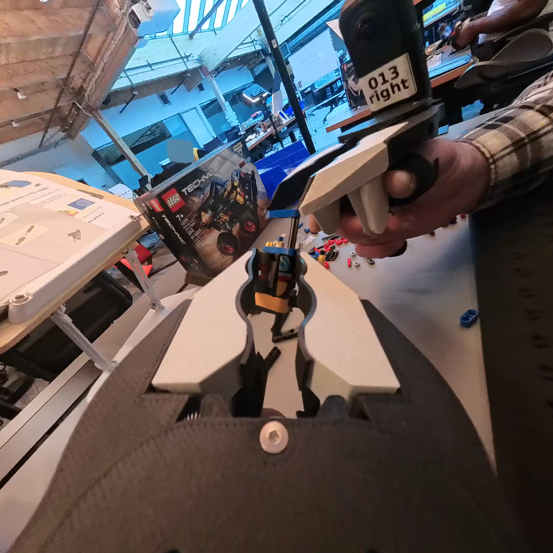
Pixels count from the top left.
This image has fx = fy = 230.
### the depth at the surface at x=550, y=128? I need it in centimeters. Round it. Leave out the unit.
19

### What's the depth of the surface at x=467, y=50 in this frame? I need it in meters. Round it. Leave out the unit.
1.33

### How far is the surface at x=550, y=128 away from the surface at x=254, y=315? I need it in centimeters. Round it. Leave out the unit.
35

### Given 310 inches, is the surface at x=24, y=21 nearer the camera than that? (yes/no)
yes

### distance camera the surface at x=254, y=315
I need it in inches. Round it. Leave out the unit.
13

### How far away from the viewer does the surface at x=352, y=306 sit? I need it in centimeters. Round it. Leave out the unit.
9

